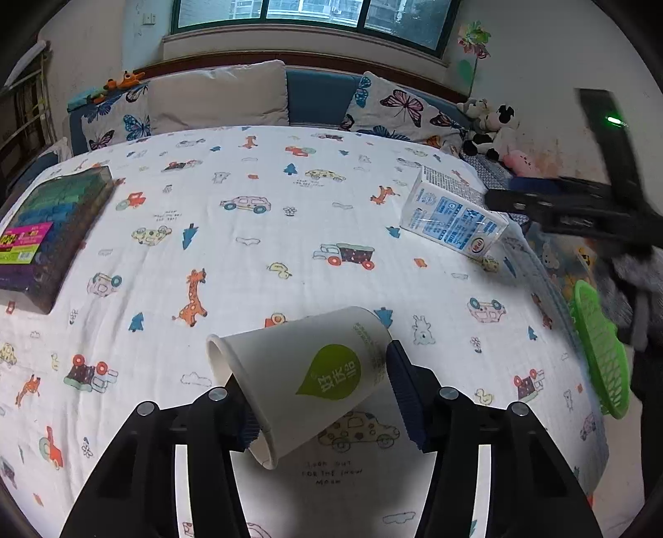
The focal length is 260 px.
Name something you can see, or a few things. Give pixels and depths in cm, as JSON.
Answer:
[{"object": "white paper cup", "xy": [309, 381], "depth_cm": 8.9}]

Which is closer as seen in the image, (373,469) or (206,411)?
(206,411)

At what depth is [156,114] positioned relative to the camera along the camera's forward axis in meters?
0.68

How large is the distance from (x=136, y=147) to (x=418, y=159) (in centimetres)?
52.7

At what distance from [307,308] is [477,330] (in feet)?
0.51

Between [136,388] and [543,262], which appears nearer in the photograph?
[136,388]

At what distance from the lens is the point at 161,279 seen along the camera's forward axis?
18.2 cm

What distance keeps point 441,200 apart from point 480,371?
163 mm

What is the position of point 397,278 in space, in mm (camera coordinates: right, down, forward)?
(59, -3, 223)

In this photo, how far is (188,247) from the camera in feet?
0.67

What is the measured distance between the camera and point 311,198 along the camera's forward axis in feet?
0.89

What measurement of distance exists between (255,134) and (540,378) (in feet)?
1.72

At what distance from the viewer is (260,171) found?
0.29 m

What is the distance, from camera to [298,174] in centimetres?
30.0

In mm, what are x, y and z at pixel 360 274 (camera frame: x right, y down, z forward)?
(25, -6, 218)

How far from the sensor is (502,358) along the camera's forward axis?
18.8cm

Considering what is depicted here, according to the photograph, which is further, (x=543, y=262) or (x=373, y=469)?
(x=543, y=262)

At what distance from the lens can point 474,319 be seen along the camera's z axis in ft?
0.69
